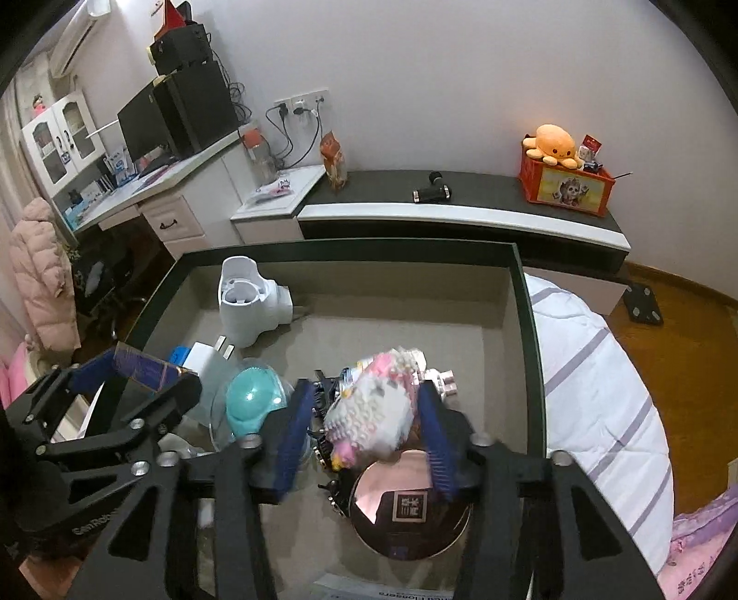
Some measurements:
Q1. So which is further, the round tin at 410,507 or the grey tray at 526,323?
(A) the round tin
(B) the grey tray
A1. B

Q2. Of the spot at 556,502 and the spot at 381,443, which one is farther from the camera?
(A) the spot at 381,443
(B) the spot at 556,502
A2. A

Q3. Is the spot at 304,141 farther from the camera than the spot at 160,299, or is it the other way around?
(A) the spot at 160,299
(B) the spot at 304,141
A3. B

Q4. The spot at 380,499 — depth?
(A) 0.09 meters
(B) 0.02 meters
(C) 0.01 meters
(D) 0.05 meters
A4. A

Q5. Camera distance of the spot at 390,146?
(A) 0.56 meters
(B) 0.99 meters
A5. B

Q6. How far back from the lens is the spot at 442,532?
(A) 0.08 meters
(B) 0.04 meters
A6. A

